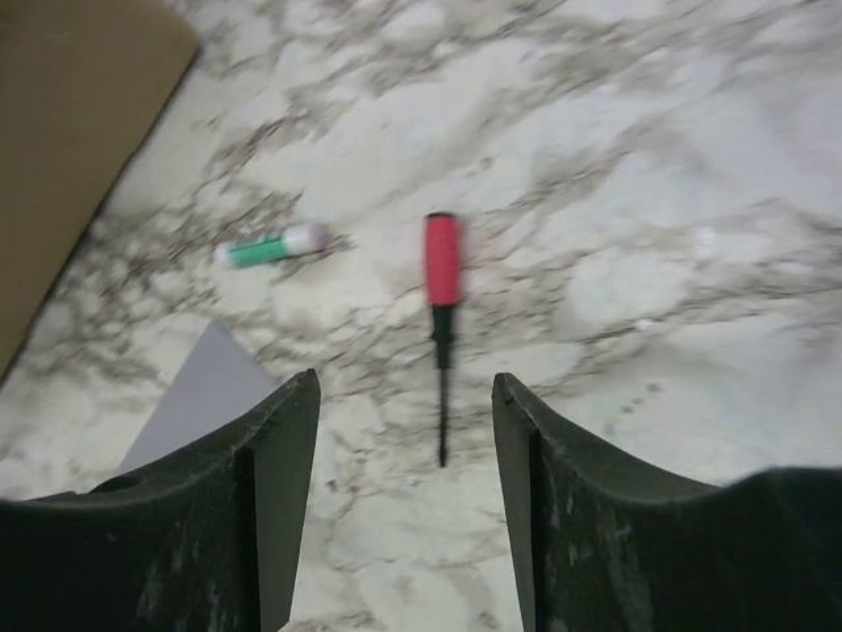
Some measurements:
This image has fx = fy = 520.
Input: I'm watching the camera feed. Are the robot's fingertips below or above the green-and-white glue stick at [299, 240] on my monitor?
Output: below
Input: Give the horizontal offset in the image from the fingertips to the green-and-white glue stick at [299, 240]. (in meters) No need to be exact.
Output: 0.08 meters to the left
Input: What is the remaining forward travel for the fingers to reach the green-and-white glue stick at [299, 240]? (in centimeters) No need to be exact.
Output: ~18 centimeters
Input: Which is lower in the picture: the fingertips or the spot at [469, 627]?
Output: the spot at [469, 627]
